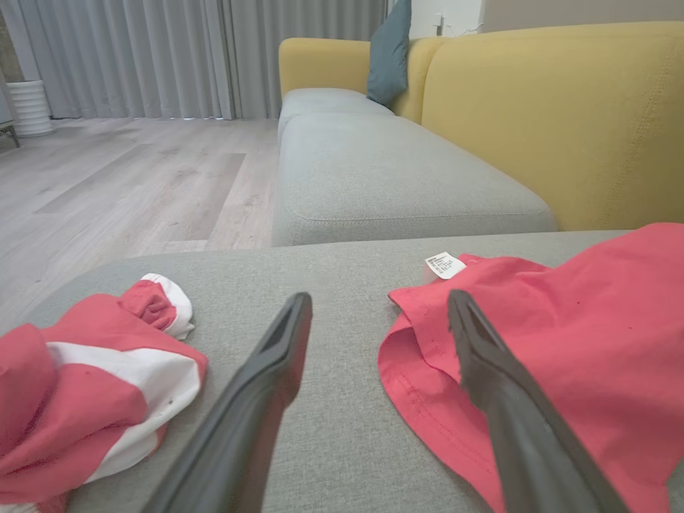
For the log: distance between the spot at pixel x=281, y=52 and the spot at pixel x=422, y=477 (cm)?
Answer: 296 centimetres.
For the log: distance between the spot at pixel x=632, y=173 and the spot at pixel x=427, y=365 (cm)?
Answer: 61 centimetres.
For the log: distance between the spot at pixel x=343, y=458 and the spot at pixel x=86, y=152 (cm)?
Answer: 273 centimetres.
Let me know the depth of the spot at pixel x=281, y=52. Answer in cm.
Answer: 262 centimetres.
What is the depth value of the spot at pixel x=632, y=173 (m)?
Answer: 0.57 metres.
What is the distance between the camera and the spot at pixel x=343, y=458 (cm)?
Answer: 20 centimetres.
